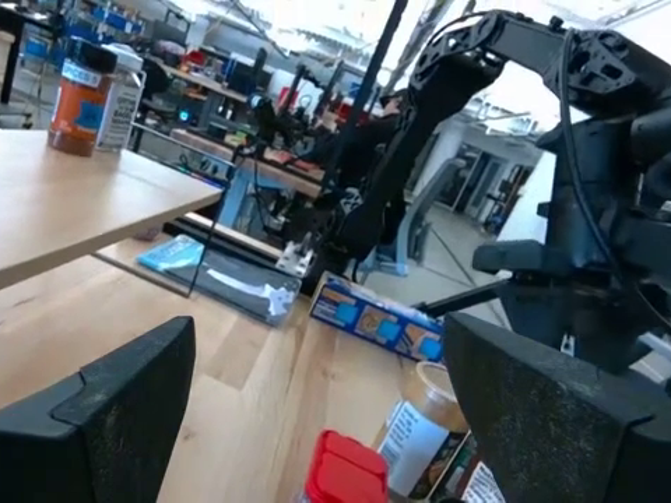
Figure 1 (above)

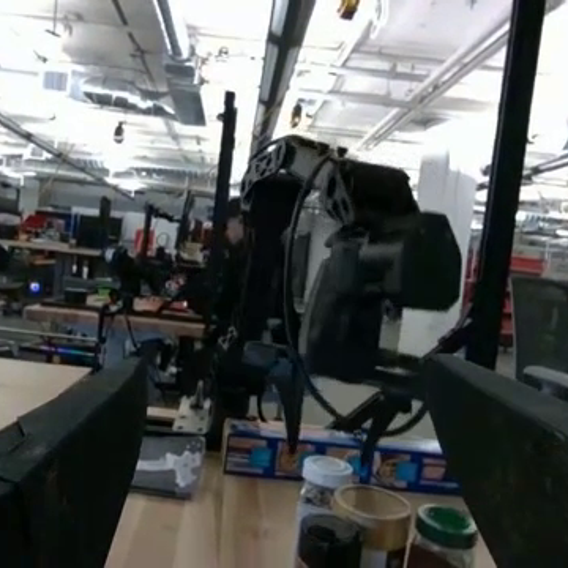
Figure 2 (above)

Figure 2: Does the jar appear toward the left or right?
right
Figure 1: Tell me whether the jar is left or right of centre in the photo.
left
